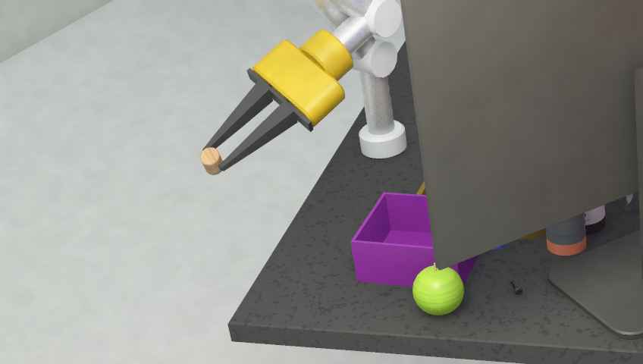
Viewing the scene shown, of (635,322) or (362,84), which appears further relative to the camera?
(362,84)

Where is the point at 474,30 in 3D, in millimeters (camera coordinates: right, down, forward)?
(150, -148, 1230)

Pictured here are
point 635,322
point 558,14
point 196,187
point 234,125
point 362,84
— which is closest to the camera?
point 558,14

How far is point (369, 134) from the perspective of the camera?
1.840 metres

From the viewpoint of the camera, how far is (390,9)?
169.8cm

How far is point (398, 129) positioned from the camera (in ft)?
6.039

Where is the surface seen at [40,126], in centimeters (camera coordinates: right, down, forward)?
(-98.6, -19.6, 440.4)

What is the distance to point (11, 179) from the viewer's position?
13.362 ft

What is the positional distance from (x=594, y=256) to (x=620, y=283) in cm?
6.5

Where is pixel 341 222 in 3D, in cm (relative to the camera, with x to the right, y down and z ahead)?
(2.7, 5.5, 170.3)

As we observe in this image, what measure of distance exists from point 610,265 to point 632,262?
0.089 feet

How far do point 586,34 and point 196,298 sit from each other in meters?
2.136

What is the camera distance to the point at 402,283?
1.547m

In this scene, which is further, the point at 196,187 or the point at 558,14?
the point at 196,187

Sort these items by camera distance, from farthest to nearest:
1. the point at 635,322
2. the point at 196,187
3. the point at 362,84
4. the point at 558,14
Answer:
the point at 196,187, the point at 362,84, the point at 635,322, the point at 558,14

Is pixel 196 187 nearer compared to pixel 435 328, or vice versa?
pixel 435 328

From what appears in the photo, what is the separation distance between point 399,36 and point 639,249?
3153 mm

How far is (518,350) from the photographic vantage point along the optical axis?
1417 mm

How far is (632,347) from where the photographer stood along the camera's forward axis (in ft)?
4.508

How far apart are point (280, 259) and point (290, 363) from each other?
4.515 ft

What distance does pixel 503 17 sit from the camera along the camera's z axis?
4.063ft

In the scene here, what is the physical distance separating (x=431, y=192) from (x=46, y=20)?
13.520 feet

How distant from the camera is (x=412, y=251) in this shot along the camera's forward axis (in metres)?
1.516
